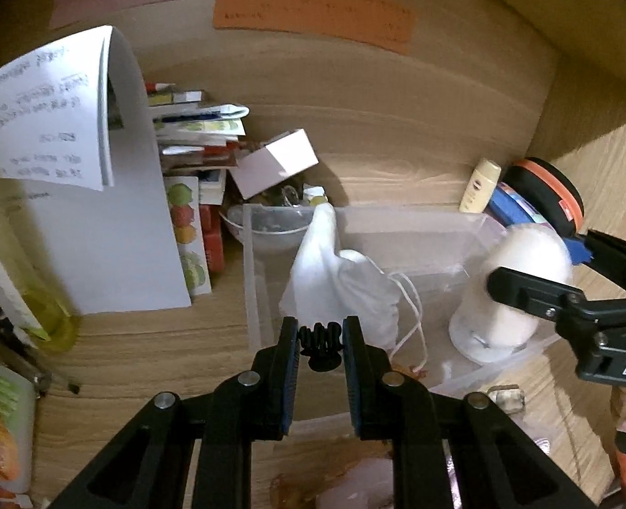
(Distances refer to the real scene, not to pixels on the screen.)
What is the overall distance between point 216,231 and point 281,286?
0.250 ft

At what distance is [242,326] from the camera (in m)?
0.220

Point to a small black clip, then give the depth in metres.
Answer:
(321, 343), 0.114 metres

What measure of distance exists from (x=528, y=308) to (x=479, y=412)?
0.241 feet

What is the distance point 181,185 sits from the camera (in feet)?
0.577

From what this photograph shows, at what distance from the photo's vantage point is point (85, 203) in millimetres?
137

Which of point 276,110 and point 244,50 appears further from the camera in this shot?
point 276,110

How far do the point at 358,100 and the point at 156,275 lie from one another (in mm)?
267

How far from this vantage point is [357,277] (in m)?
0.173

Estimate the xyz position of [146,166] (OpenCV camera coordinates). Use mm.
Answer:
(-97, -51, 136)

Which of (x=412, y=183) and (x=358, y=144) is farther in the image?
(x=412, y=183)

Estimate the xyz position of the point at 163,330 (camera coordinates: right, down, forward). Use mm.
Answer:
(-124, 62, 202)

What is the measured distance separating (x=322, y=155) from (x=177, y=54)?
0.197 m

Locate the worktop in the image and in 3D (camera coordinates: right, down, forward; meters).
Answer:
(140, 361), at (-0.135, 0.083, 0.177)

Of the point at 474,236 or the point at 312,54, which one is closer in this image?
the point at 312,54

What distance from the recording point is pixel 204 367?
186 mm

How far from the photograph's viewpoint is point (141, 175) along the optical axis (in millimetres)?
139

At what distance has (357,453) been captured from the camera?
152 millimetres

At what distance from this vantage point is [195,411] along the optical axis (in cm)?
6.9
